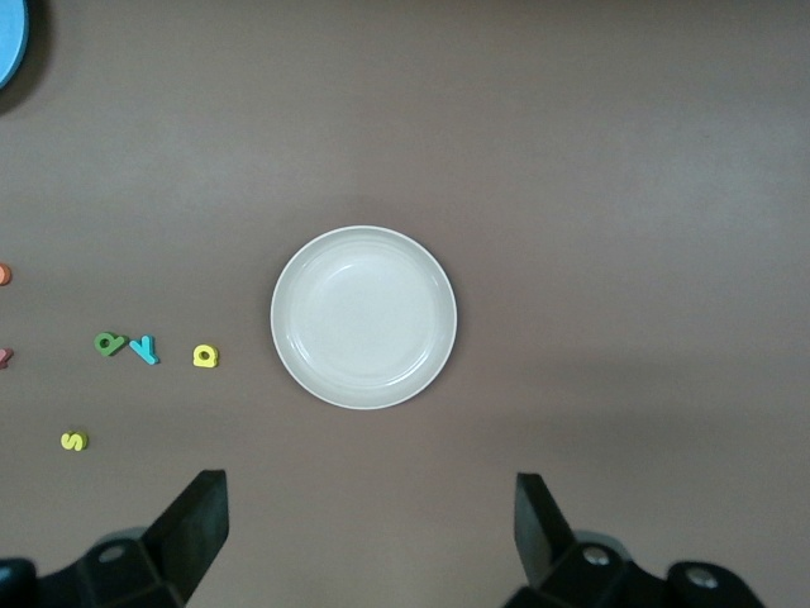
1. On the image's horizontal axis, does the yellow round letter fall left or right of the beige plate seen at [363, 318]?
Left
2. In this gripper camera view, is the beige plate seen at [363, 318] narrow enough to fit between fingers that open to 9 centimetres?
No
